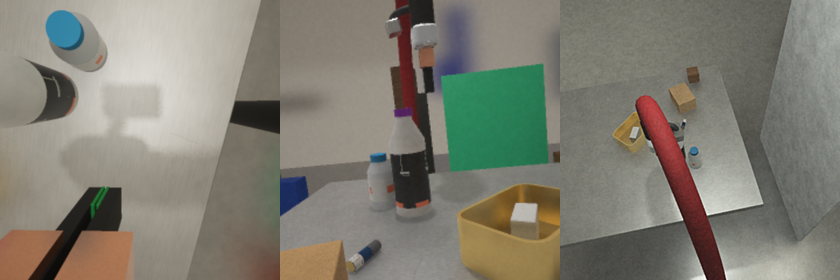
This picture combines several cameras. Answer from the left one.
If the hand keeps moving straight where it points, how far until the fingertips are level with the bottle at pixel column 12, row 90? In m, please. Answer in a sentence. Along the gripper's pointing direction, the bottle at pixel column 12, row 90 lies ahead of the fingertips by 0.055 m.
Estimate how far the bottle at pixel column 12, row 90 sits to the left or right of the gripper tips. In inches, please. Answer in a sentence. Lining my fingers up with the bottle at pixel column 12, row 90 takes a sideways move of 3.0 in left.
